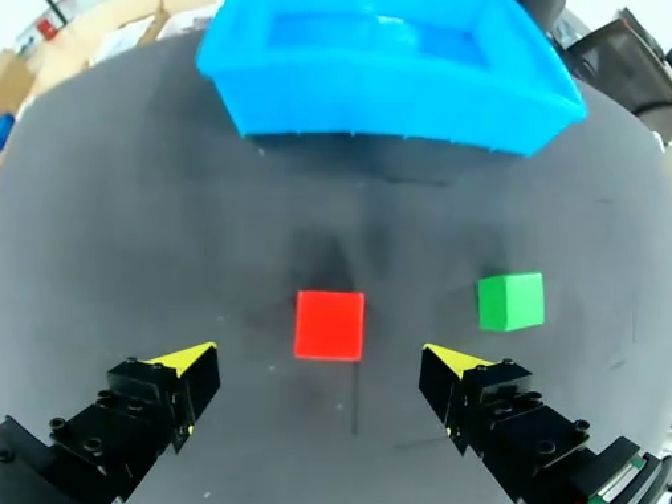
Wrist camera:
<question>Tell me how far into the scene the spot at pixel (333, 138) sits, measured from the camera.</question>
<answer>Approx. 16.7 centimetres</answer>
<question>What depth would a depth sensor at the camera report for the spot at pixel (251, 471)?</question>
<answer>Approx. 12.6 centimetres</answer>
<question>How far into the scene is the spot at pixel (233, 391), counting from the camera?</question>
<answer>Approx. 13.5 centimetres</answer>
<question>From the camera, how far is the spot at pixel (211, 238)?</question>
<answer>Approx. 15.0 centimetres</answer>
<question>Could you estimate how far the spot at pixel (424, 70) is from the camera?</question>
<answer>Approx. 10.3 centimetres</answer>
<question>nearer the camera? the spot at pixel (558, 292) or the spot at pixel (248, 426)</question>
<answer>The spot at pixel (248, 426)</answer>
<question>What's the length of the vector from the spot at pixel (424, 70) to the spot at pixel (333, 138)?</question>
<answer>Approx. 7.8 centimetres</answer>
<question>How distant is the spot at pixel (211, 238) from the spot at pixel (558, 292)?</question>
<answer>Approx. 24.1 centimetres</answer>
